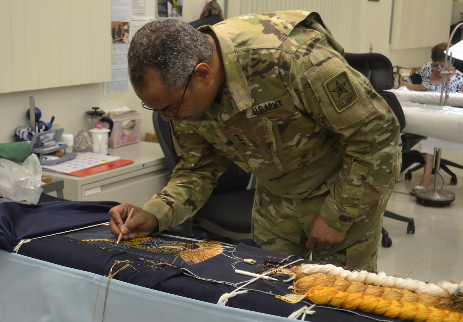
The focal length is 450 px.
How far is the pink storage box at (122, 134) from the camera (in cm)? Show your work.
Edge pixels: (108, 138), (140, 137)
Real span ≈ 19.3 cm
Apparent span = √((140 − 108)² + (138 − 137)²) = 32 px
Distance = focal length × real span / apparent span = 450 × 19.3 / 32 = 271.4 cm
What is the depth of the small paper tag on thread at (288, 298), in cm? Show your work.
Edge pixels: (275, 296), (302, 299)
Real span ≈ 5.4 cm
Apparent span = √((302 − 275)² + (299 − 296)²) = 27 px
Distance = focal length × real span / apparent span = 450 × 5.4 / 27 = 90.0 cm
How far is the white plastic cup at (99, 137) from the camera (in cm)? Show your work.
Edge pixels: (99, 124), (99, 153)
Real span ≈ 16.5 cm
Apparent span = 153 − 124 = 29 px
Distance = focal length × real span / apparent span = 450 × 16.5 / 29 = 256.0 cm
